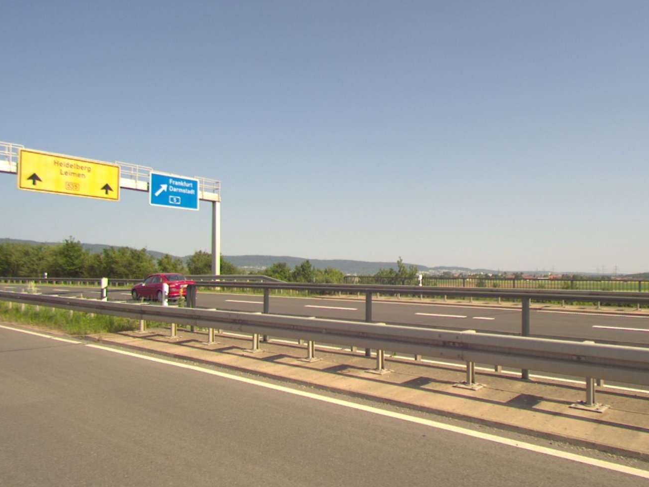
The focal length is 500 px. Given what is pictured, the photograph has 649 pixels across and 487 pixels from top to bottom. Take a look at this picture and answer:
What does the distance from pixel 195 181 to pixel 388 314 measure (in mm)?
22224

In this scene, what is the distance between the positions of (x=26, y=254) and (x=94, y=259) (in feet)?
64.6

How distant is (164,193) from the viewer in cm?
3429

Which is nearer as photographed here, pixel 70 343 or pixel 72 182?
pixel 70 343

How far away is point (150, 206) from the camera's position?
1315 inches

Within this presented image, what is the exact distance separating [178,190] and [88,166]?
5.78 m

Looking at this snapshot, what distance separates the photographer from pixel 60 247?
220 feet

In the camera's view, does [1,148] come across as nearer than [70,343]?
No

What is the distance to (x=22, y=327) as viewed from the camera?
14.2 meters

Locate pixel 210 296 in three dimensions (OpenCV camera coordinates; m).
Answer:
(-5.41, 2.49, 24.63)

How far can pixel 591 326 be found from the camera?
1316cm

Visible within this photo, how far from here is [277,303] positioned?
2498cm

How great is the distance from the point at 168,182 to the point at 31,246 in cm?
5046

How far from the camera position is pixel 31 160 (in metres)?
28.9

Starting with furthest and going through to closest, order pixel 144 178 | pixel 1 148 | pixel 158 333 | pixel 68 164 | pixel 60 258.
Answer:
pixel 60 258
pixel 144 178
pixel 68 164
pixel 1 148
pixel 158 333

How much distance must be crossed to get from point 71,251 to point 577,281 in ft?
197

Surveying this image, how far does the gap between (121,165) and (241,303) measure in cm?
1343

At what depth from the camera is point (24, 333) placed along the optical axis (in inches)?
500

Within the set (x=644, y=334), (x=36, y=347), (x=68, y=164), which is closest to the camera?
(x=36, y=347)

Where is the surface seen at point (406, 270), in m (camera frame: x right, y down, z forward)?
(5.45, 1.74, 32.73)

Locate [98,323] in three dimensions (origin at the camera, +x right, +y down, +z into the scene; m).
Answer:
(-4.81, 1.68, 11.29)

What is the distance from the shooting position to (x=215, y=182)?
1481 inches
